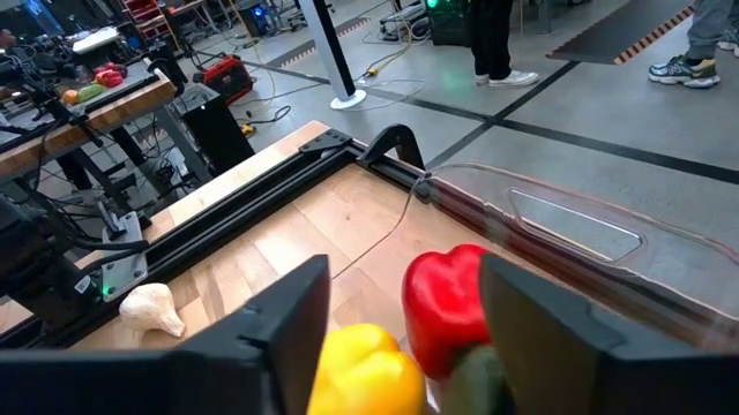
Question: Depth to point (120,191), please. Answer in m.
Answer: That's 2.42 metres.

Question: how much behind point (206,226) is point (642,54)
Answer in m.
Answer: Just about 1.58 metres.

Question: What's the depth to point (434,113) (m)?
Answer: 2.28 metres or so.

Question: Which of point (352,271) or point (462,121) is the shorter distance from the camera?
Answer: point (352,271)

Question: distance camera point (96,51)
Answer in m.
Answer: Approximately 2.13 metres.

